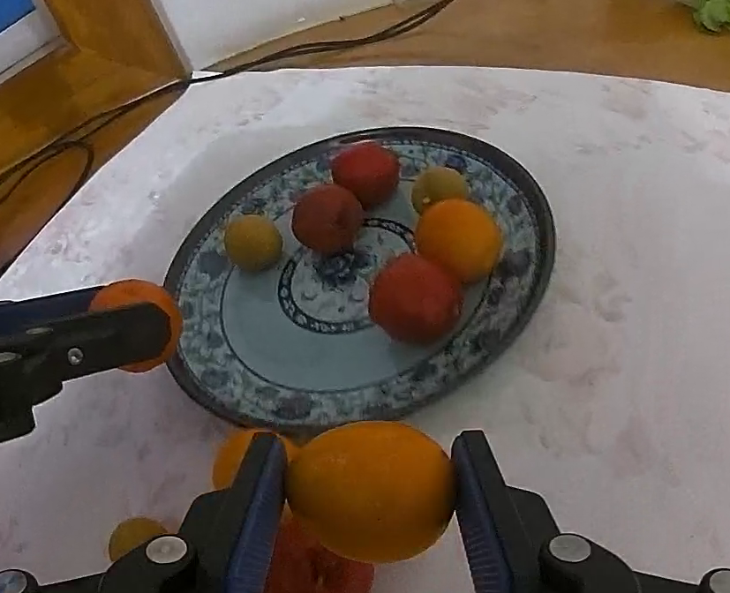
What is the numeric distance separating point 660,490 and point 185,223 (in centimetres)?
28.1

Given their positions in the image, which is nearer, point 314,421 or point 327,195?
point 314,421

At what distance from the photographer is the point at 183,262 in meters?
0.258

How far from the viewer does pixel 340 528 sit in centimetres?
10.4

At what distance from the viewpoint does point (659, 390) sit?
0.169 m

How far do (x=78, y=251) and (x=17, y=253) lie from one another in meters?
0.100

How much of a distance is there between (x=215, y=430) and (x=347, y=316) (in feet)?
0.234

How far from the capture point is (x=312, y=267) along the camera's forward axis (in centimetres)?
24.9

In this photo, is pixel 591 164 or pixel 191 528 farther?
pixel 591 164

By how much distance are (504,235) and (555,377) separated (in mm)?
69

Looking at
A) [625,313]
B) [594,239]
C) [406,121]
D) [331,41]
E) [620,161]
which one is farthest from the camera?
[331,41]

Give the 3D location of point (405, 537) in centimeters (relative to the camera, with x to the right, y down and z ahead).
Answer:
(0.8, 4.9, 10.2)

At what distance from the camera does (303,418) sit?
187mm

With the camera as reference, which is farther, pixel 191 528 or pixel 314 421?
pixel 314 421

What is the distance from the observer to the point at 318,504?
106 millimetres

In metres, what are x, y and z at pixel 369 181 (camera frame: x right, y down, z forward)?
(0.002, -0.053, 0.246)

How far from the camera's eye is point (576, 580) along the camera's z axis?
0.067m

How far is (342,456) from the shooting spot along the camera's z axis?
0.108 meters

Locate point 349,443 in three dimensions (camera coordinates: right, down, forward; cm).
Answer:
(-0.3, 3.0, 11.0)

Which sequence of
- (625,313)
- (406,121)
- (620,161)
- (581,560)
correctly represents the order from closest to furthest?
(581,560), (625,313), (620,161), (406,121)

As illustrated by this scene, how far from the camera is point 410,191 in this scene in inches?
10.44

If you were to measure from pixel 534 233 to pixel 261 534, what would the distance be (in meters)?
0.164

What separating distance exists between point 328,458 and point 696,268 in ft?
0.572
